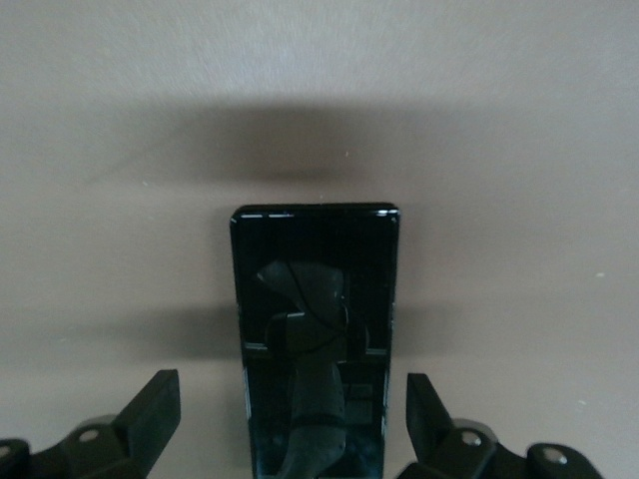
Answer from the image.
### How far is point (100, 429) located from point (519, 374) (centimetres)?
distance from point (100, 429) to point (519, 374) is roughly 19.3cm

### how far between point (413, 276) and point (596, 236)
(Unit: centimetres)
Point (413, 276) and point (596, 236) sit about 8.6cm from each other.

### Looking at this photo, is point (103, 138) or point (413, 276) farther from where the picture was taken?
From the camera's viewpoint, the farther of point (103, 138) and point (413, 276) is point (413, 276).

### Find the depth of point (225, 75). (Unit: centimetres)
The camera is separated from point (225, 75) by 14.4cm.

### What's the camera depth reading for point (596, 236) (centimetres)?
From the viewpoint of this photo, point (596, 236) is 17.7cm away.

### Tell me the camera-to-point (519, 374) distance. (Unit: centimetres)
The z-distance from the camera to point (519, 374) is 20.3cm.

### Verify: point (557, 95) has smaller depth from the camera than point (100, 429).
Nope

